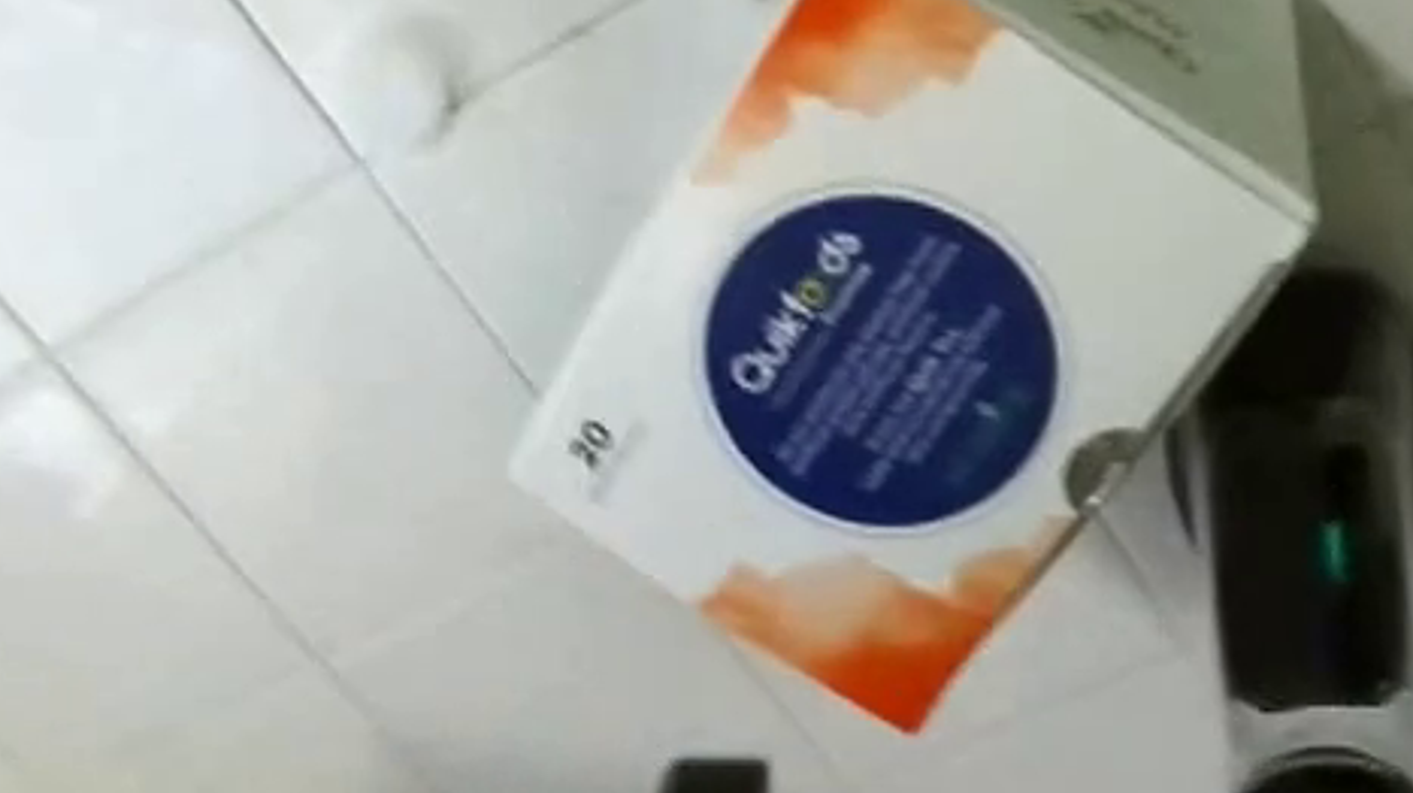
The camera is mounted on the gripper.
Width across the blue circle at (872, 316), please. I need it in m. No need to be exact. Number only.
0.06
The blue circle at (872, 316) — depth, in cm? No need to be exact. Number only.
40
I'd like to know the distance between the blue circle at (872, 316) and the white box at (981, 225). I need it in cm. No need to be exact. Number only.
3
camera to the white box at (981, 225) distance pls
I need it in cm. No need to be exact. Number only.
39
